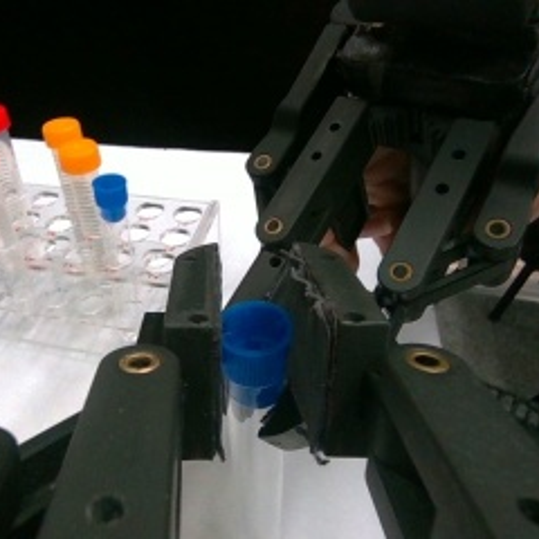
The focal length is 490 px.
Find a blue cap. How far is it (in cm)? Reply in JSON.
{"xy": [257, 320], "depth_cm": 9.8}
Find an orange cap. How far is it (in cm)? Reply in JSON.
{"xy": [77, 151], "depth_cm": 25.1}
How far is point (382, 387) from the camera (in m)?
0.068
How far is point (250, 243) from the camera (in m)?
0.384
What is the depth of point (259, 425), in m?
0.101
